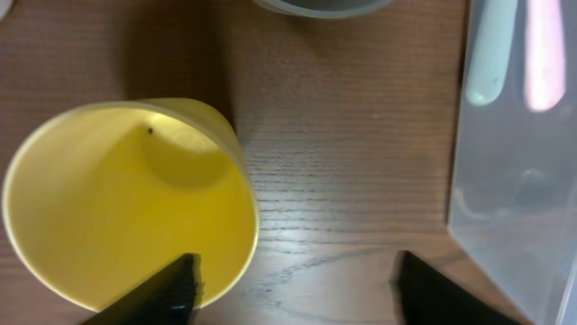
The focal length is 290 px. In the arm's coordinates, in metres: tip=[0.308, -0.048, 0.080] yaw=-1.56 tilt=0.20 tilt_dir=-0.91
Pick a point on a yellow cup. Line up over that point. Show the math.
Yellow cup: at (129, 193)
Where the gripper would land: (265, 168)
Error right in the image ~ -0.068 m
Error up in the image ~ 0.003 m
Image right, in the arm's axes = (cos(yaw), sin(yaw)) = (cos(-1.56), sin(-1.56)) = (0.011, -1.000)
Image up, in the arm's axes = (-sin(yaw), cos(yaw)) = (1.000, 0.011)
Move = error right * image right + error up * image up = -0.068 * (0.011, -1.000) + 0.003 * (1.000, 0.011) = (0.002, 0.068) m
Target = tip + move = (0.308, -0.048) + (0.002, 0.068) = (0.310, 0.020) m
Distance to move = sqrt(0.002**2 + 0.068**2) = 0.068 m
Lined up before the move (within 0.02 m)? 0.068 >= 0.02, so no
